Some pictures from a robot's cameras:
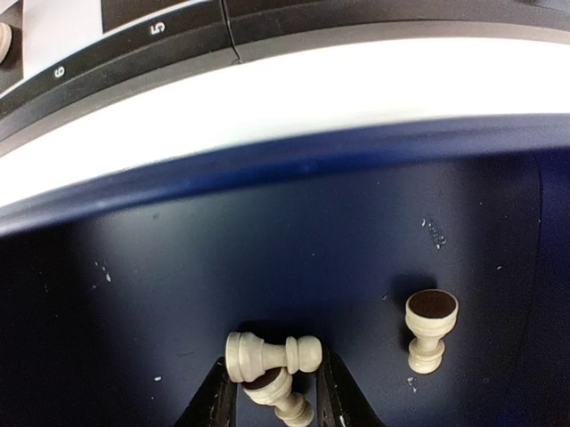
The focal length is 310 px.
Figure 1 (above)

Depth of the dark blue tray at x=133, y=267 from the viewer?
8.9 centimetres
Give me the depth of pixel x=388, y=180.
8.0 centimetres
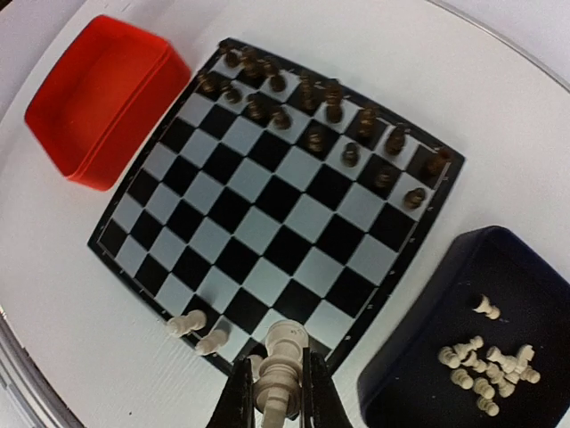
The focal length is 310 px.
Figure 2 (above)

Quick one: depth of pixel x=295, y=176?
26.4 centimetres
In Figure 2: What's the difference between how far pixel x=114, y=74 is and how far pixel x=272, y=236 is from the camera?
8.8 centimetres
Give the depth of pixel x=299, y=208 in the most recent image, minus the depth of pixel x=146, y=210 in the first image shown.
17.5 centimetres
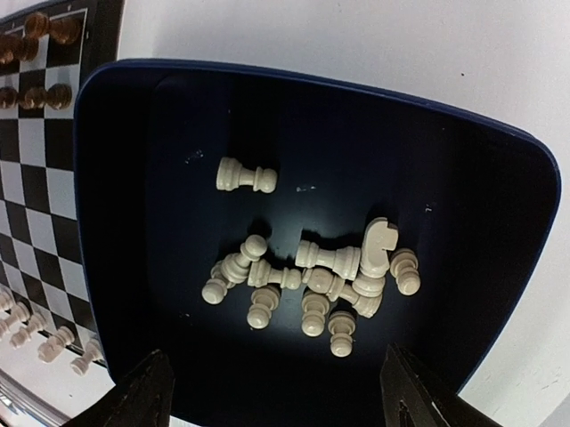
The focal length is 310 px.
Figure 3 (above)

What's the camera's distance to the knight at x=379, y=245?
13.9 centimetres
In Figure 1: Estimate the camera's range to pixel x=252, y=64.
7.3 centimetres
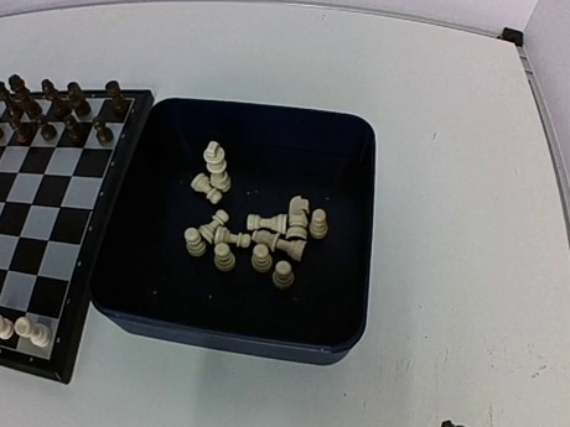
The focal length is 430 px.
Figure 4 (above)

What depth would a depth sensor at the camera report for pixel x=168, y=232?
33.9 centimetres
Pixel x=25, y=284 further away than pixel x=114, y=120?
nope
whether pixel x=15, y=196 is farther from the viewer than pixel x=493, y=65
nope
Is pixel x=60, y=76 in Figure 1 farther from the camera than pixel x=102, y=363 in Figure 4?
nope
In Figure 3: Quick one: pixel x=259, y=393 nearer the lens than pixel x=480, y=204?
nope
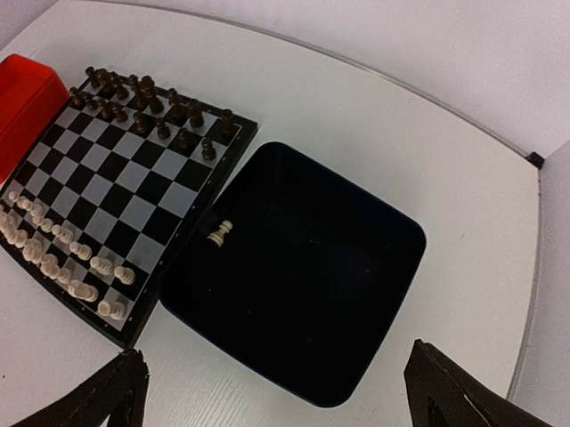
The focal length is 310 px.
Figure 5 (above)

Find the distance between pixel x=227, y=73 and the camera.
39.8 centimetres
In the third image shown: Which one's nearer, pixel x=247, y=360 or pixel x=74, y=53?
pixel x=74, y=53
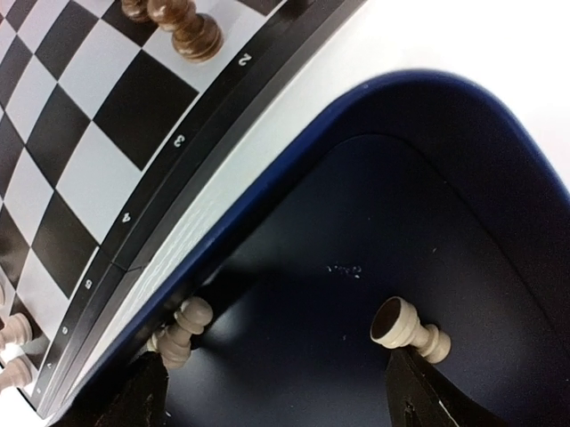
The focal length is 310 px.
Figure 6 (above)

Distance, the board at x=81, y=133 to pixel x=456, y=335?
15.7 centimetres
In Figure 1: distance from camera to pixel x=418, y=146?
7.6 centimetres
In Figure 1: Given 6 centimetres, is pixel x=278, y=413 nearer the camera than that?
nope
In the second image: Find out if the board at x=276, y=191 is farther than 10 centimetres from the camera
yep
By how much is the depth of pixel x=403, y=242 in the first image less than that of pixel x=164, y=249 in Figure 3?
9.2 centimetres
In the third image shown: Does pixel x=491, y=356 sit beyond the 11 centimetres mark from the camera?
yep
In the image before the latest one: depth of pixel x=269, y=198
32.7 centimetres
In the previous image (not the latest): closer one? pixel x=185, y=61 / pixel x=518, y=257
pixel x=518, y=257
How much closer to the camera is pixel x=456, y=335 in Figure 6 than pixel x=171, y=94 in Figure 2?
21.9 centimetres
